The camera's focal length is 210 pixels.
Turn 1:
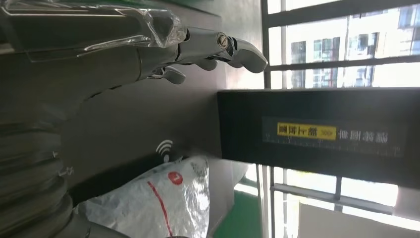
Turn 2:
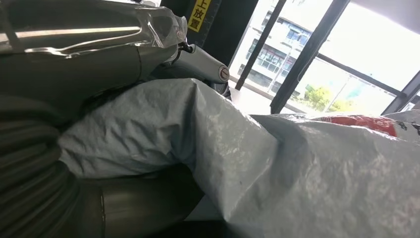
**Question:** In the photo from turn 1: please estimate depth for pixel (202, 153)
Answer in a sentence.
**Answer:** That's 403 millimetres.

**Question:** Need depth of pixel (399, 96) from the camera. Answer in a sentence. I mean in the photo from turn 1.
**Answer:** The camera is 284 millimetres from pixel (399, 96).

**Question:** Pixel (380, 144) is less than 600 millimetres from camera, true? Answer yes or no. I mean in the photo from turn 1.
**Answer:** Yes

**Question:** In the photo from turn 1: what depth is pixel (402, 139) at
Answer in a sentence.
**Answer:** The depth is 292 millimetres.

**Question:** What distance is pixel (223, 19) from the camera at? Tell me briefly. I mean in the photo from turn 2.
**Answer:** Estimated at 324 millimetres.

